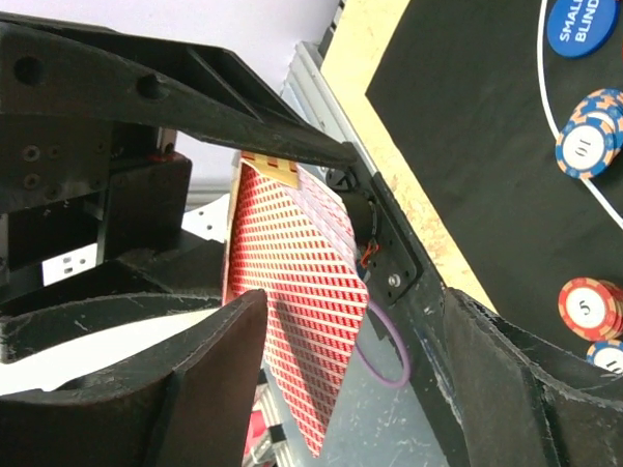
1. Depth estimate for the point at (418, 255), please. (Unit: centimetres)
Looks like 45.4 cm.
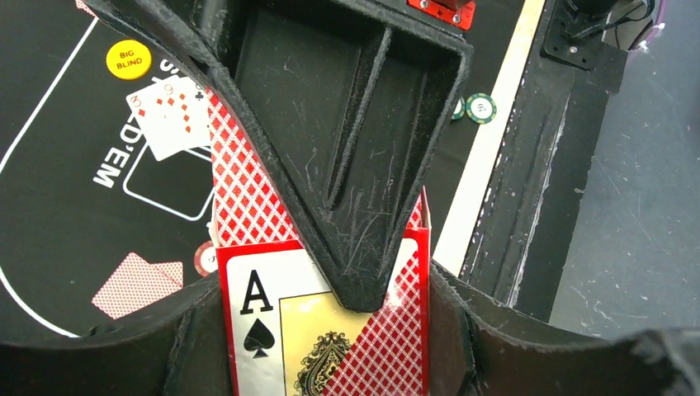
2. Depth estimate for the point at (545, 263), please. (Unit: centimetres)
Looks like 40.6 cm.
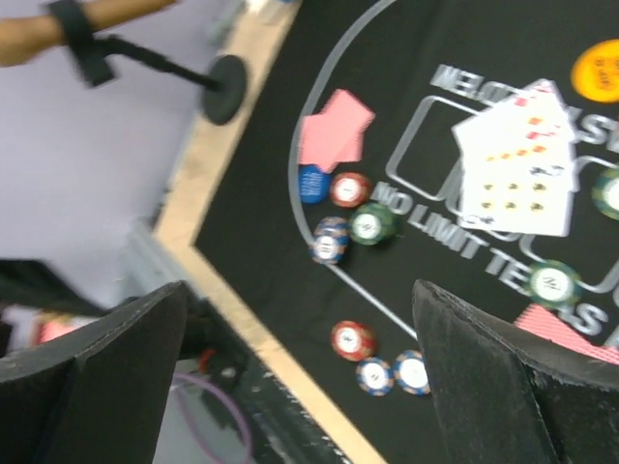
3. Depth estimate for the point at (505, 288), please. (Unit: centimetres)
Looks like 37.8 cm.
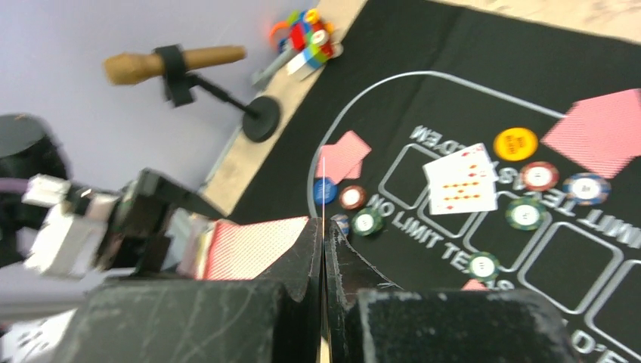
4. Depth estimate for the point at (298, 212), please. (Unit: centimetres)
Looks like 62.3 cm.
